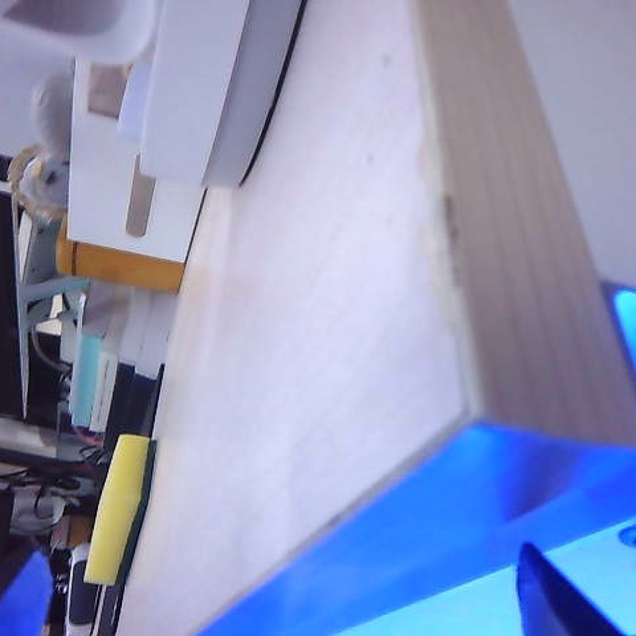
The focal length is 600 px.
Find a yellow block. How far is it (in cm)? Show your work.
Location: (122, 489)
Edge pixels: (96, 583), (138, 436)
Span in the image = √((138 − 96)² + (583 − 436)²) = 153 px
Physical span ≈ 12.1 cm
Distance = focal length × physical span / span in the image = 600 × 12.1 / 153 = 47.5 cm
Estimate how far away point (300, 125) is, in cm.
19.0
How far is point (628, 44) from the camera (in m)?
0.12
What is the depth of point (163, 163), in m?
0.28
